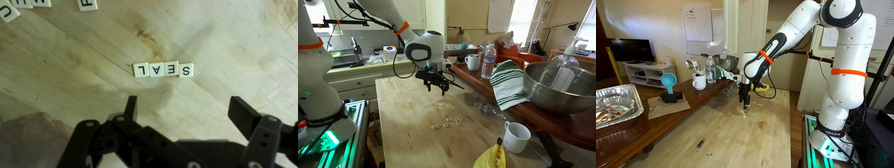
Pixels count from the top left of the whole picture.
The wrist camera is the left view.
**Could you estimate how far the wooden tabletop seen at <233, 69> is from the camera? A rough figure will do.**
The wooden tabletop seen at <233, 69> sits about 22 centimetres away.

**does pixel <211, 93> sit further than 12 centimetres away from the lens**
yes

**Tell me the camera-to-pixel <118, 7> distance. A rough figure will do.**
Its depth is about 19 centimetres.

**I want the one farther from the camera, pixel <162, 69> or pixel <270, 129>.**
The more distant is pixel <162, 69>.

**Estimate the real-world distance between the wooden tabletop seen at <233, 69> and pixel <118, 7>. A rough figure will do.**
Close to 16 centimetres.

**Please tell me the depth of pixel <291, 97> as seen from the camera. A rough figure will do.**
It's 25 centimetres away.

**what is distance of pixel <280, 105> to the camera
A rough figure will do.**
Roughly 25 centimetres from the viewpoint.

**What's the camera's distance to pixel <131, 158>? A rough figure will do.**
Roughly 10 centimetres.

